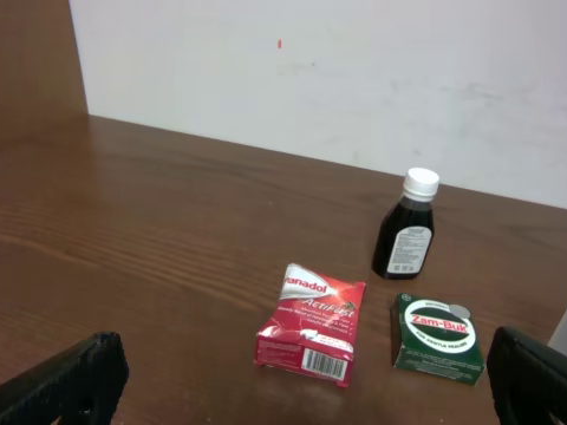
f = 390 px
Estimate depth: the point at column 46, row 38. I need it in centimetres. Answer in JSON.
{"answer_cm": 60.6}

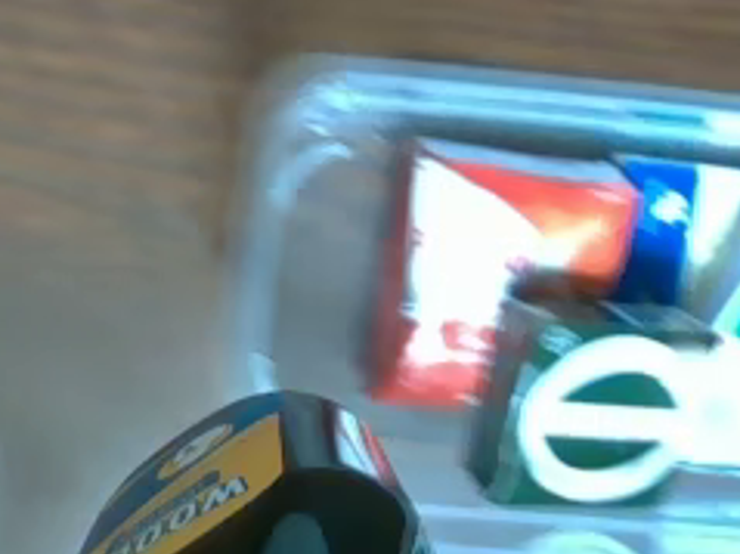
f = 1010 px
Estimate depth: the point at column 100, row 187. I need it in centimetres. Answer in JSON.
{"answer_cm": 34.8}

